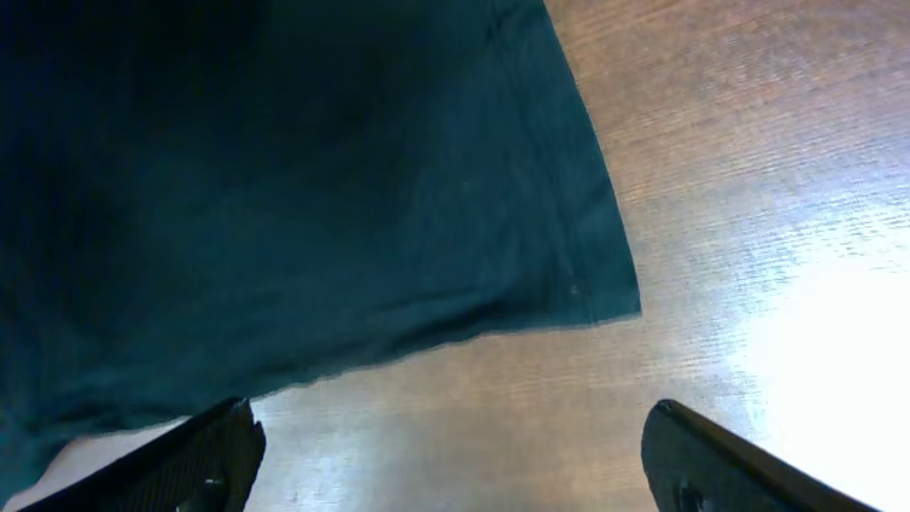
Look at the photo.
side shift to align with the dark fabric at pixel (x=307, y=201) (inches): left 3.0
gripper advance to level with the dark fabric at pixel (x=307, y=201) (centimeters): 15.7
